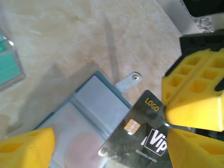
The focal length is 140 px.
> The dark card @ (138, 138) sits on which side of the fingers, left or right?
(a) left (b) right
(b)
